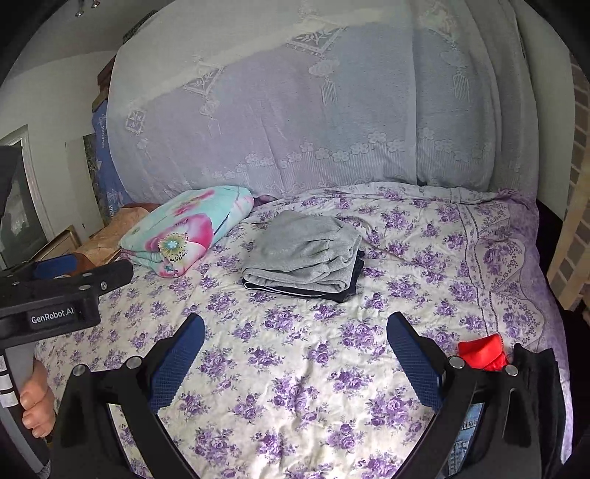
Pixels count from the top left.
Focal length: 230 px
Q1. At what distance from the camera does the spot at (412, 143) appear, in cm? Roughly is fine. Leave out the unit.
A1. 51

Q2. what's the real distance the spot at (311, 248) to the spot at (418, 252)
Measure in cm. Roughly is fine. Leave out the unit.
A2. 27

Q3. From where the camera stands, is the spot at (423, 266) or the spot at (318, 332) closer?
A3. spot at (318, 332)

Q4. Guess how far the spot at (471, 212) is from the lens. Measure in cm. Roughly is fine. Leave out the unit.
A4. 47

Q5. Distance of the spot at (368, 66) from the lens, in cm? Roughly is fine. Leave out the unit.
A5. 45

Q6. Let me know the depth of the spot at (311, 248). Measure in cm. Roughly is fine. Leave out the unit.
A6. 48

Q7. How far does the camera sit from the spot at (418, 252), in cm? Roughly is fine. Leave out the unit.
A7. 51

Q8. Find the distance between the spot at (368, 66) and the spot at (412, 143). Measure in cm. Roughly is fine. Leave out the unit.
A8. 25

